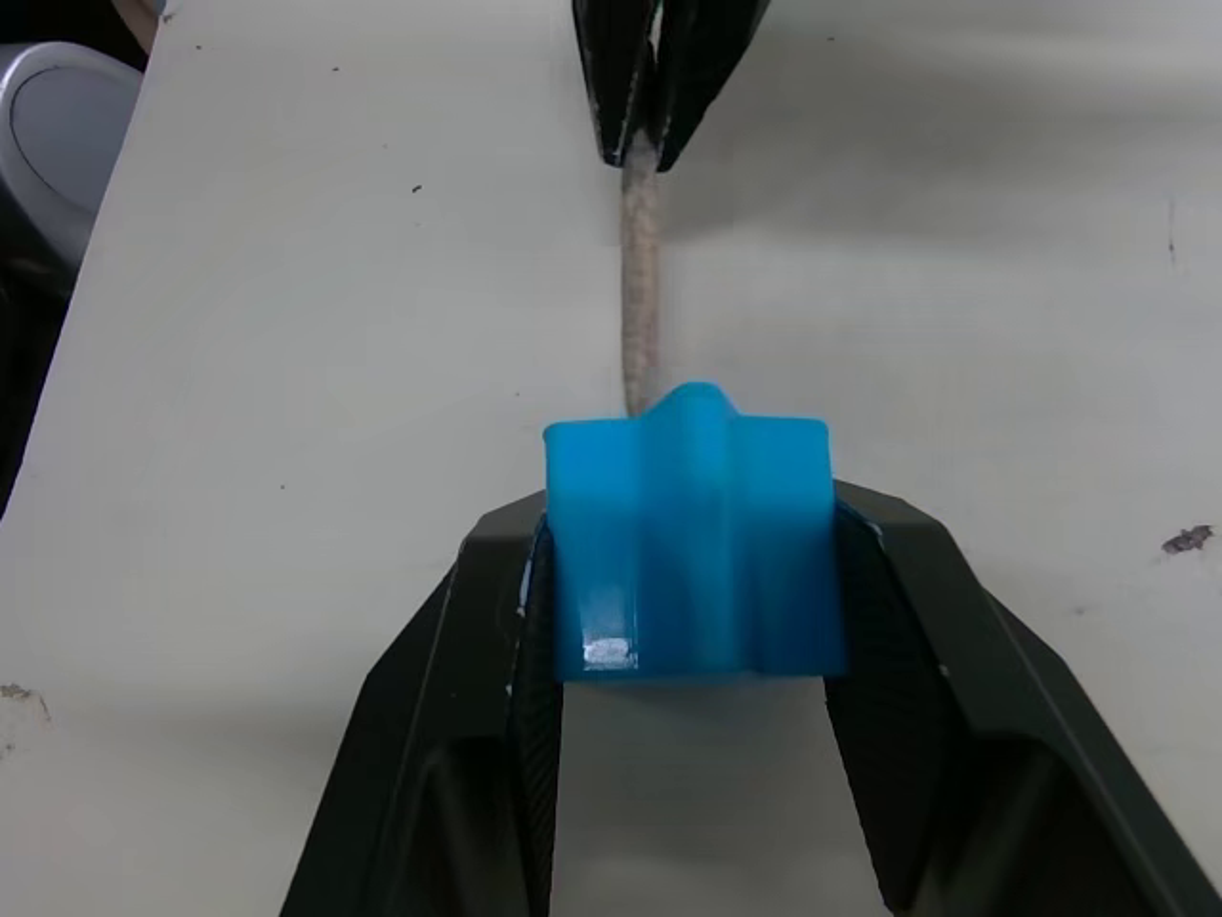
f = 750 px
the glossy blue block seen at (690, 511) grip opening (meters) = 0.030
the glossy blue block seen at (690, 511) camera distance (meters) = 0.077
